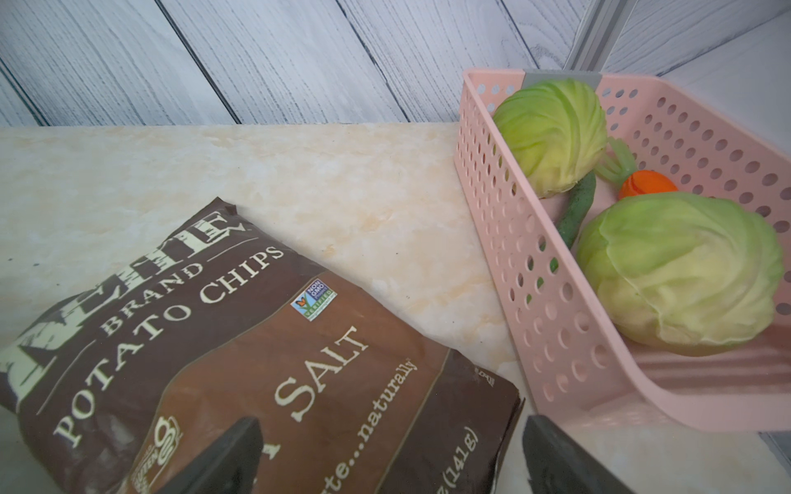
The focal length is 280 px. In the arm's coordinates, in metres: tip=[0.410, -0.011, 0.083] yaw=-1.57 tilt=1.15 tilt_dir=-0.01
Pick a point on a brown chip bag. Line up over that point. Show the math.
Brown chip bag: pixel (240, 351)
Where the gripper would land: (390, 439)
Error right in the image ≈ -0.077 m
Error up in the image ≈ 0.035 m
Image right, in the arm's axes = (cos(yaw), sin(yaw)) = (cos(-1.57), sin(-1.57)) = (0.001, -1.000)
Image up, in the arm's axes = (-sin(yaw), cos(yaw)) = (1.000, 0.001)
Move = error right · image right + error up · image up = -0.077 · (0.001, -1.000) + 0.035 · (1.000, 0.001) = (0.035, 0.077) m
Goal = tip + move = (0.410, -0.011) + (0.035, 0.077) = (0.445, 0.066) m
Length of the move = √(0.035² + 0.077²) = 0.085 m
Lined up before the move (within 0.02 m)? 0.085 ≥ 0.02, so no
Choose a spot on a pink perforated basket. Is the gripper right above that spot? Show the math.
Pink perforated basket: pixel (535, 300)
Where the gripper would land: (390, 439)
Error right in the image ≈ 0.074 m
Error up in the image ≈ 0.058 m
Image right, in the arm's axes = (cos(yaw), sin(yaw)) = (cos(-1.57), sin(-1.57)) = (0.001, -1.000)
Image up, in the arm's axes = (-sin(yaw), cos(yaw)) = (1.000, 0.001)
Move = error right · image right + error up · image up = 0.074 · (0.001, -1.000) + 0.058 · (1.000, 0.001) = (0.058, -0.074) m
Goal = tip + move = (0.410, -0.011) + (0.058, -0.074) = (0.468, -0.085) m
Length of the move = √(0.058² + (-0.074)²) = 0.094 m
Lined up (within 0.02 m)? 0.094 ≥ 0.02, so no
